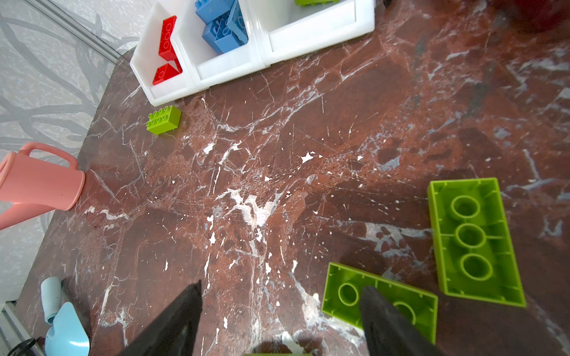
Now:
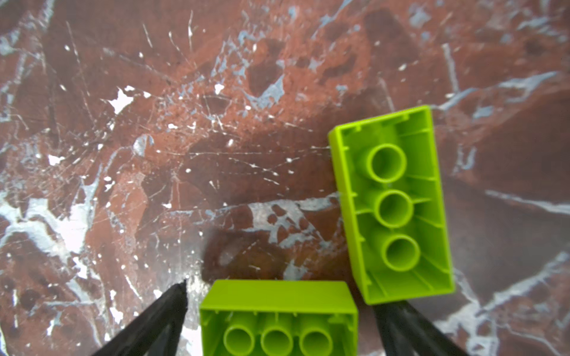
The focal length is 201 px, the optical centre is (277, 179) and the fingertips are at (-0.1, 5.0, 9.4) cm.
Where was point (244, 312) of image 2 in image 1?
[355, 274]
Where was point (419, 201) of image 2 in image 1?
[494, 238]
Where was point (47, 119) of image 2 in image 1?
[271, 161]
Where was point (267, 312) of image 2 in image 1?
[370, 278]
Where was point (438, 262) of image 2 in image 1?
[511, 284]
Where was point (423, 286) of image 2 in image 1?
[496, 297]
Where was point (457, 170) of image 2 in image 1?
[544, 234]
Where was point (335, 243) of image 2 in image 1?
[427, 264]
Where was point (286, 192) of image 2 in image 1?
[392, 220]
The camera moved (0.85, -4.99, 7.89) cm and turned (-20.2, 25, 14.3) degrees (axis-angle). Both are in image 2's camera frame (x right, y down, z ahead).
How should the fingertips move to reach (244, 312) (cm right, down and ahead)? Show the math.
In image 1: (355, 274)
Lens distortion: small
Corrected for the turn = (355, 274) rotated by (20.2, -25, -14.3) degrees = (271, 185)
Disparity in y = 185 - 312 = -127 px
Pixels from centre = 185 - 179 = 6 px
Depth = (focal length · move down - pixels from centre · move ahead) / disparity = (201 · (-4.99) - 6 · 7.89) / (-127) = (-1002.99 - 47.34) / (-127) = -1050.33 / (-127) = 8.3 cm
Right of the camera ≈ -1.4 cm
Down from the camera ≈ 5.1 cm
From the fingertips = (right, down, depth) - fingertips = (-1.4, 5.1, 8.3) - (-0.1, 5.0, 9.4) = (-1.3, 0.1, -1.1) cm
Between the fingers? yes
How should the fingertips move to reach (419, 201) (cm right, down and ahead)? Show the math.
In image 1: (494, 238)
Lens distortion: small
Corrected for the turn = (494, 238) rotated by (20.2, -25, -14.3) degrees = (357, 128)
Disparity in y = 128 - 201 = -73 px
Pixels from centre = 128 - 179 = -51 px
Depth = (focal length · move down - pixels from centre · move ahead) / disparity = (201 · (-4.99) - (-51) · 7.89) / (-73) = (-1002.99 - (-402.39)) / (-73) = -600.6 / (-73) = 8.2 cm
Right of the camera = (x - centre x) · depth / focal length = (419 - 277) · 8.2 / 201 = 5.8 cm
Down from the camera = (y - centre y) · depth / focal length = (201 - 179) · 8.2 / 201 = 0.9 cm
From the fingertips = (right, down, depth) - fingertips = (5.8, 0.9, 8.2) - (-0.1, 5.0, 9.4) = (5.9, -4.1, -1.2) cm
Between the fingers? no
